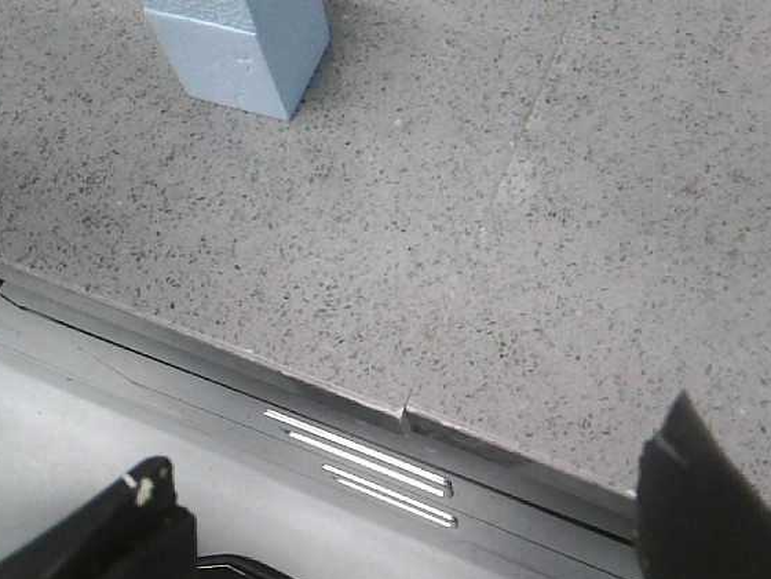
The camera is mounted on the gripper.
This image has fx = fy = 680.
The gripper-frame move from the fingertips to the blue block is 78 mm to the left, 73 mm up and 242 mm forward.
